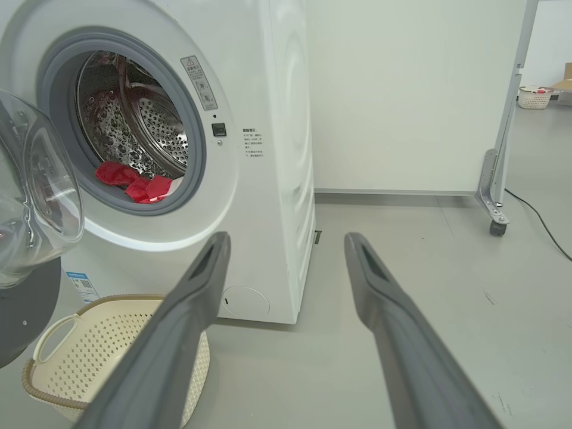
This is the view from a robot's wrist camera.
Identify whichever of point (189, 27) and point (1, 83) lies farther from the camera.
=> point (1, 83)
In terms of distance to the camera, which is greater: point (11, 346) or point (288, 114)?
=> point (288, 114)
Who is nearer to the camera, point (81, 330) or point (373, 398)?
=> point (373, 398)
